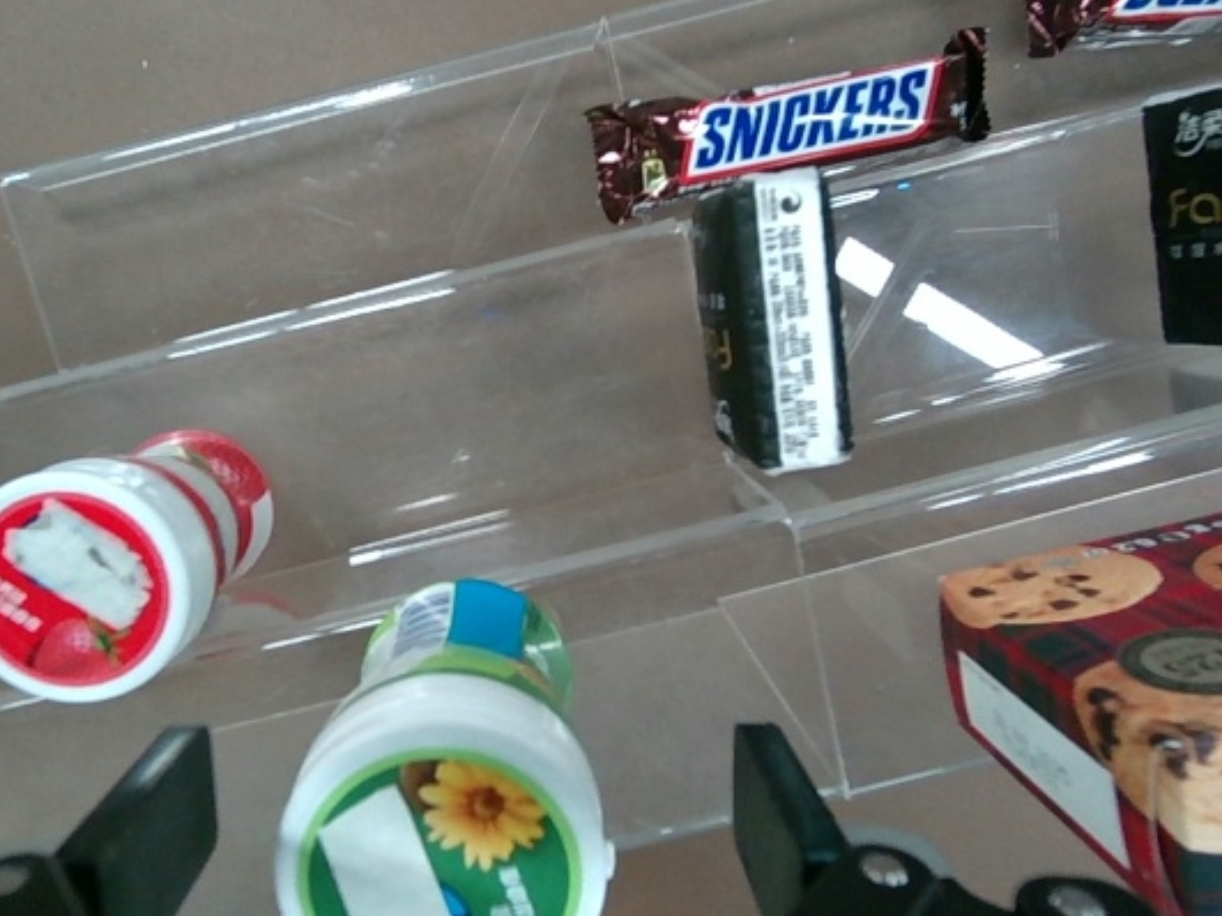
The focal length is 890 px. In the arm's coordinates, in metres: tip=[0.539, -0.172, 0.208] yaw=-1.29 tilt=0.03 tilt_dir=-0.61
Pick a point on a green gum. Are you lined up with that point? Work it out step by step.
Green gum: pixel (440, 841)
Where the gripper would land: (477, 734)
Gap right in the image ≈ -0.005 m
Gap up in the image ≈ -0.010 m
Image right, in the arm's axes = (cos(yaw), sin(yaw)) = (cos(-1.29), sin(-1.29)) = (0.277, -0.961)
Image up, in the arm's axes = (-sin(yaw), cos(yaw)) = (0.961, 0.277)
Move = gap right × image right + gap up × image up = -0.005 × (0.277, -0.961) + (-0.010) × (0.961, 0.277) = (-0.011, 0.002) m
Target = tip + move = (0.539, -0.172) + (-0.011, 0.002) = (0.528, -0.170) m
Length of the move = √((-0.011)² + 0.002²) = 0.011 m
Lined up (within 0.02 m)? 0.011 < 0.02, so yes
